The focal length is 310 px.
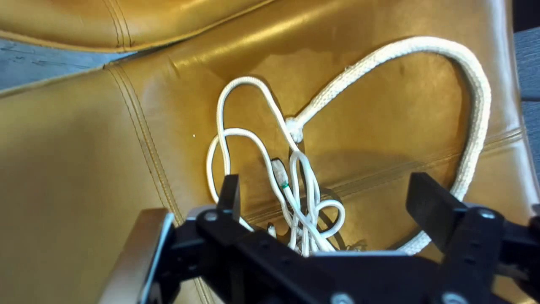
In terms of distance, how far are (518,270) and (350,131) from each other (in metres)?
0.232

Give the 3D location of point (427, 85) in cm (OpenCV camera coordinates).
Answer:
(16.6, -7.0, 32.5)

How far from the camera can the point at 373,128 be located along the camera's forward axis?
336mm

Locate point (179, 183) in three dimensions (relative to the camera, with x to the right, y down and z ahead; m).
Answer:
(-0.099, 0.035, 0.339)

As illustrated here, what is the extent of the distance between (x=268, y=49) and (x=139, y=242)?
25.9cm

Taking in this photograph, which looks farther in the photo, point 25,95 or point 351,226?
point 351,226

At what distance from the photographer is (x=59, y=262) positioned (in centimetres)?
21.4

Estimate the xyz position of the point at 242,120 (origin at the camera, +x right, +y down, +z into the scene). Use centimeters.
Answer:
(-3.0, -3.5, 33.3)

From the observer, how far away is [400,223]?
35.6 centimetres

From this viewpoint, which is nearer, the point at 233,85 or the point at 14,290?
the point at 14,290

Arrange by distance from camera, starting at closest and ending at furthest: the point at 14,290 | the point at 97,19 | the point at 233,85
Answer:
the point at 14,290
the point at 97,19
the point at 233,85

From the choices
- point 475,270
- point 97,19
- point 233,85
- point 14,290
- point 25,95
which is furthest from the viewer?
point 233,85

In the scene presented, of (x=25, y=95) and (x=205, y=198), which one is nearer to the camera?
(x=25, y=95)

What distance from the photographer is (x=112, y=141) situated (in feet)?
0.927

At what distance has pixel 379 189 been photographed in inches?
13.76

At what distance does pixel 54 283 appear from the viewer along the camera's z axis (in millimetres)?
207

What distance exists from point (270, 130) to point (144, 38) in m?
0.152

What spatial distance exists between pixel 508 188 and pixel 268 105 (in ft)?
0.932

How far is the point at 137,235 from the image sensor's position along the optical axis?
0.103 meters

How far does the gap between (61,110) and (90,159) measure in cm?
4.4

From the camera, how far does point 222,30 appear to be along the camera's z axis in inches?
12.30

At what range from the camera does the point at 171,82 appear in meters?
0.318

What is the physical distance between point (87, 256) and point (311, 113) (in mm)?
237
